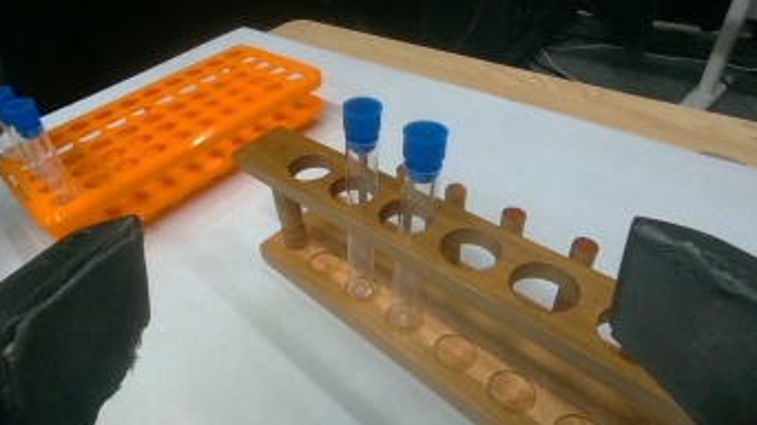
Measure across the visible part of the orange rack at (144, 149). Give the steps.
Real size: about 23.8 cm
Edge pixels: (28, 211), (314, 71)
Size in the image = sqrt((314 - 28)^2 + (211 - 71)^2) = 318 px
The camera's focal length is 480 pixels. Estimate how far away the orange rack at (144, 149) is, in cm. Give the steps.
Depth = focal length * real size / size in the image = 480 * 23.8 / 318 = 35.9 cm
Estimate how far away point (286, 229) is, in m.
0.285
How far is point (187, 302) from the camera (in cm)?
29.4
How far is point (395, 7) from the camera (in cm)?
171.8
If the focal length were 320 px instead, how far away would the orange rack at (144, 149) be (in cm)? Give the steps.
Depth = focal length * real size / size in the image = 320 * 23.8 / 318 = 23.9 cm
